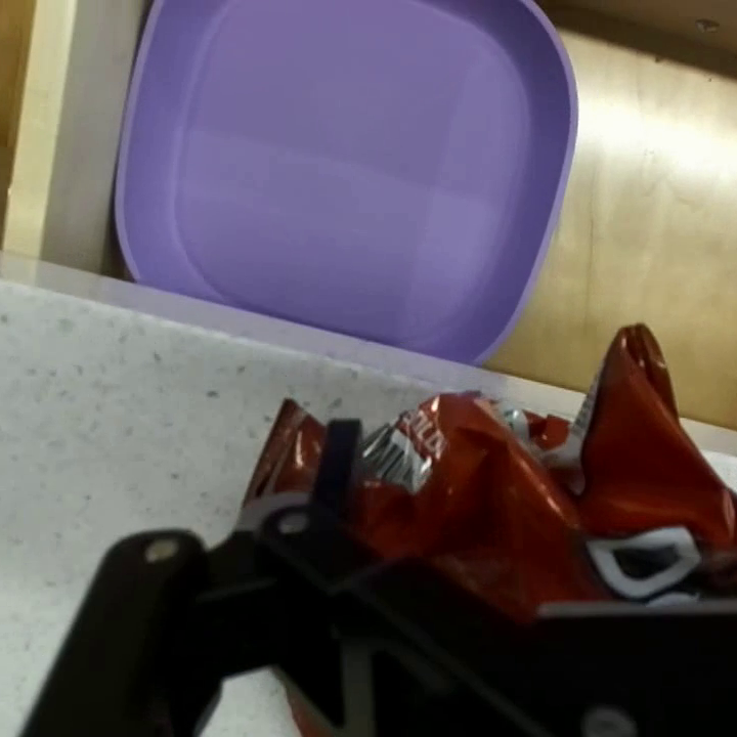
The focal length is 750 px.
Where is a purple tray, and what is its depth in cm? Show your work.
Position in the image: (365, 154)
Endpoints: (127, 97), (562, 196)
Apparent span = √((562 − 127)² + (196 − 97)²) = 446 px
Actual span ≈ 18.5 cm
Depth = focal length × actual span / apparent span = 750 × 18.5 / 446 = 31.1 cm
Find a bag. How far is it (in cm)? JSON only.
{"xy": [478, 490], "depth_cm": 15.9}
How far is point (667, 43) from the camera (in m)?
0.336
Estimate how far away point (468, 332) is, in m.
0.340
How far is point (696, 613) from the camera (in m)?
0.098
